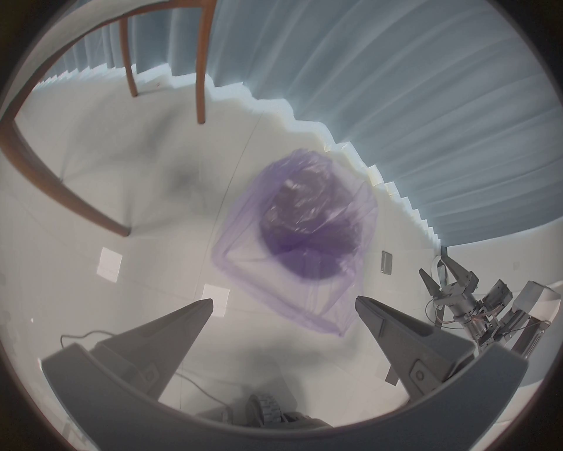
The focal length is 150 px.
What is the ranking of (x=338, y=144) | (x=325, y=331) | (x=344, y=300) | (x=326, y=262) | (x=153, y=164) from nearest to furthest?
(x=326, y=262), (x=153, y=164), (x=325, y=331), (x=344, y=300), (x=338, y=144)

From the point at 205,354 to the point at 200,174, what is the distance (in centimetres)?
51.8

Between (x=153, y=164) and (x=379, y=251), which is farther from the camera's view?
(x=379, y=251)

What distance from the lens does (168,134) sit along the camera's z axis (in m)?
0.372

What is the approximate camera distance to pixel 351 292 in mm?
563

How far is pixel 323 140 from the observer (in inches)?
26.32

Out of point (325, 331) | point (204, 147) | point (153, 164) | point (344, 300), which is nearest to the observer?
point (153, 164)

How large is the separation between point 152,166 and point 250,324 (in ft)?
1.785

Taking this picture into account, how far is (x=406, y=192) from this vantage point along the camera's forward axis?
0.808m

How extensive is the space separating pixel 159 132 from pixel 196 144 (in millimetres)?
139

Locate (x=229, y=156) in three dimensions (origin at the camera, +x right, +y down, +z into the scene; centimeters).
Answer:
(-16.8, -22.4, 45.0)

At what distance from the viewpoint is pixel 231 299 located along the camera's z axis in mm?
380

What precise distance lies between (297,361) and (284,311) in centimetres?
21.0

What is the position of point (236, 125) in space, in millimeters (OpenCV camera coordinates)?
(-163, -369, 482)

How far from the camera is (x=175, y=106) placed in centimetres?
38.9

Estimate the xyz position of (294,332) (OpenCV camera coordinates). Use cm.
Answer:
(4.5, 34.9, 43.5)

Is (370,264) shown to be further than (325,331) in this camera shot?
Yes

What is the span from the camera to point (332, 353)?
47.7cm

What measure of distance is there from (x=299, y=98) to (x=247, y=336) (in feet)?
2.844

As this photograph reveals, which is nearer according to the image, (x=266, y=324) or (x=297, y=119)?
(x=266, y=324)

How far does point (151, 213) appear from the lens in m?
0.329

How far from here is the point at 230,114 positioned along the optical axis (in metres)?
0.480

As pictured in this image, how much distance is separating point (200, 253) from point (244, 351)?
1.026ft
